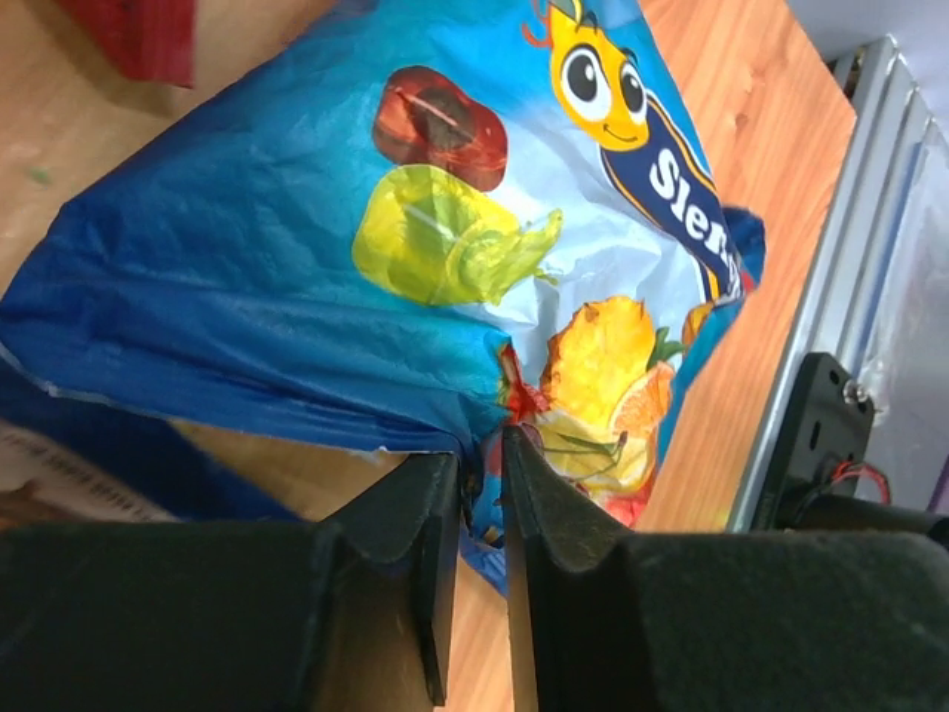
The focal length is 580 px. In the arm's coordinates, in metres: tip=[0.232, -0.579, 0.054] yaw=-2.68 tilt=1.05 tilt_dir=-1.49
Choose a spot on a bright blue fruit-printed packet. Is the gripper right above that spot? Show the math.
Bright blue fruit-printed packet: pixel (442, 229)
Where the gripper would land: (419, 426)
Gap right in the picture ≈ -0.024 m (measured in the arm's xy plane; from this camera angle, the point appears right of the landing spot)
Gap up in the picture ≈ 0.044 m
Picture right, in the arm's axes = (cos(yaw), sin(yaw)) = (cos(-2.68), sin(-2.68)) = (-0.895, -0.445)
Picture up, in the arm's axes = (-sin(yaw), cos(yaw)) = (0.445, -0.895)
Move = gap right * picture right + gap up * picture up = -0.024 * (-0.895, -0.445) + 0.044 * (0.445, -0.895) = (0.041, -0.029) m
Target = tip + move = (0.232, -0.579) + (0.041, -0.029) = (0.273, -0.608) m
Length of the move = sqrt(0.041^2 + (-0.029)^2) = 0.050 m
Lined up (within 0.02 m)? 0.050 >= 0.02, so no
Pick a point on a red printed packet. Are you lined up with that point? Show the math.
Red printed packet: pixel (146, 36)
Where the gripper would land: (419, 426)
Gap right in the picture ≈ -0.080 m
Gap up in the picture ≈ 0.084 m
Picture right, in the arm's axes = (cos(yaw), sin(yaw)) = (cos(-2.68), sin(-2.68)) = (-0.895, -0.445)
Picture up, in the arm's axes = (-sin(yaw), cos(yaw)) = (0.445, -0.895)
Move = gap right * picture right + gap up * picture up = -0.080 * (-0.895, -0.445) + 0.084 * (0.445, -0.895) = (0.109, -0.040) m
Target = tip + move = (0.232, -0.579) + (0.109, -0.040) = (0.341, -0.619) m
Length of the move = sqrt(0.109^2 + (-0.040)^2) = 0.116 m
Lined up (within 0.02 m)? 0.116 >= 0.02, so no
